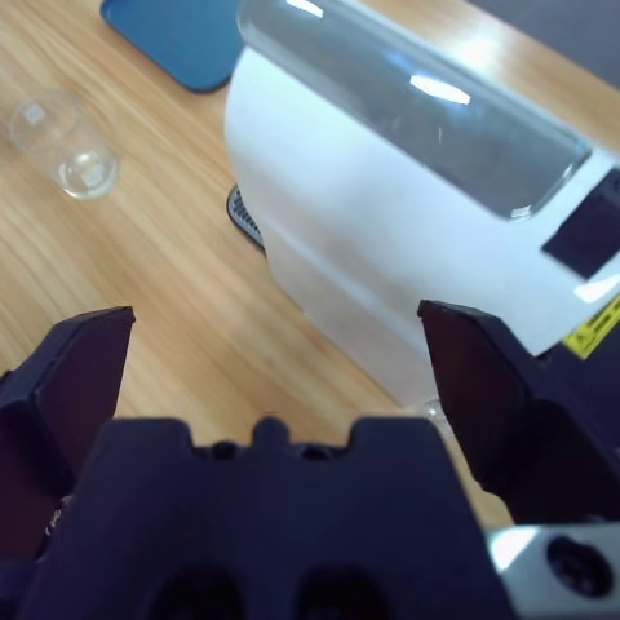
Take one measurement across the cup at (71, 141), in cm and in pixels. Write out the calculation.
Physical span ≈ 8.9 cm
Endpoints: (39, 171), (95, 120)
Apparent span = √((95 − 39)² + (171 − 120)²) = 76 px
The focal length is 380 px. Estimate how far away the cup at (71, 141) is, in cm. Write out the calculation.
Distance = focal length × physical span ÷ apparent span = 380 × 8.9 ÷ 76 = 44.5 cm
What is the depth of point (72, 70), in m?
0.487
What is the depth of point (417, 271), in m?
0.173
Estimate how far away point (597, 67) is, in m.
1.303
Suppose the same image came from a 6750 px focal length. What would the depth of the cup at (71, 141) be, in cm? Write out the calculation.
Distance = focal length × physical span ÷ apparent span = 6750 × 8.9 ÷ 76 = 790.5 cm
